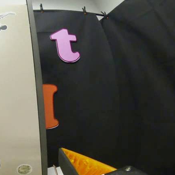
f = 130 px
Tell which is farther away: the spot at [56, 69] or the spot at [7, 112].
spot at [56, 69]
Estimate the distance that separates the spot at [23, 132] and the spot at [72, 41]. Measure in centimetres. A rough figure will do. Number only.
84
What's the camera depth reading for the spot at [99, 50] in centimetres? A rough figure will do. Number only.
100
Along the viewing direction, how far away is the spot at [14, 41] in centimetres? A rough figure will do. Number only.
30
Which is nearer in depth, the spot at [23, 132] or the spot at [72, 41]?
spot at [23, 132]
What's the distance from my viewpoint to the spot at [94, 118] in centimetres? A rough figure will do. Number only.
87
